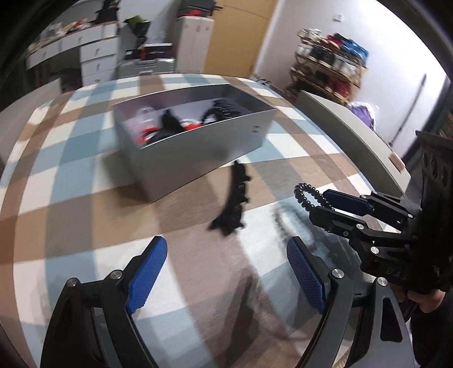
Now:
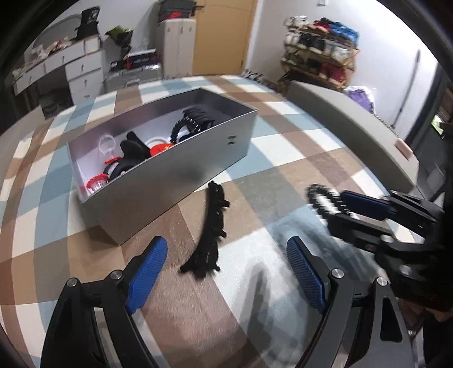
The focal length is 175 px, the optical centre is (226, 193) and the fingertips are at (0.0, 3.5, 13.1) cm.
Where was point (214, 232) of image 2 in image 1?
[240, 198]
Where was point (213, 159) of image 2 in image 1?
[237, 143]
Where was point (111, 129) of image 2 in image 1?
[151, 104]
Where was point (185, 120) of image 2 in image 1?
[214, 108]
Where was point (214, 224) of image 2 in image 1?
[239, 192]
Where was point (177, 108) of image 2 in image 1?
[207, 98]
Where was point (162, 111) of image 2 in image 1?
[194, 98]
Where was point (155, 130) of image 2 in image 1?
[187, 112]
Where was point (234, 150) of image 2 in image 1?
[253, 140]
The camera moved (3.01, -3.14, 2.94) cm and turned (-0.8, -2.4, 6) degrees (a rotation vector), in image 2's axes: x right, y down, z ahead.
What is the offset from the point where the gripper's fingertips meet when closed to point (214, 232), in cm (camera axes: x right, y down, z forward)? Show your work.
Same point in image 1: (240, 198)
Lens distortion: small
With the camera's turn undone = (240, 198) rotated by (0.8, 2.4, -6) degrees = (248, 194)
Disparity in y = 194 - 232 = -38 px
Pixels from centre = 194 - 193 = 1 px
Depth = (focal length * move down - pixels from centre * move ahead) / disparity = (175 * (-3.14) - 1 * 2.94) / (-38) = (-549.5 - 2.94) / (-38) = -552.44 / (-38) = 14.5 cm
Right of the camera = (x - centre x) * depth / focal length = (214 - 226) * 14.5 / 175 = -1.0 cm
Down from the camera = (y - centre y) * depth / focal length = (232 - 193) * 14.5 / 175 = 3.2 cm
Offset = (right, down, depth) - fingertips = (-1.0, 3.2, 14.5) - (0.0, 3.5, 13.1) = (-1.0, -0.3, 1.4) cm
Would closing now pinch that exact spot? no
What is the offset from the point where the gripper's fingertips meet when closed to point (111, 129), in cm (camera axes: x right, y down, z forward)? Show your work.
Same point in image 1: (151, 104)
Lens distortion: too large to triangulate
Estimated depth ≈ 14.6 cm
Right of the camera ≈ -12.2 cm
Down from the camera ≈ -6.8 cm
Offset = (right, down, depth) - fingertips = (-12.2, -6.8, 14.6) - (0.0, 3.5, 13.1) = (-12.2, -10.3, 1.5) cm
Would closing now pinch that exact spot? no
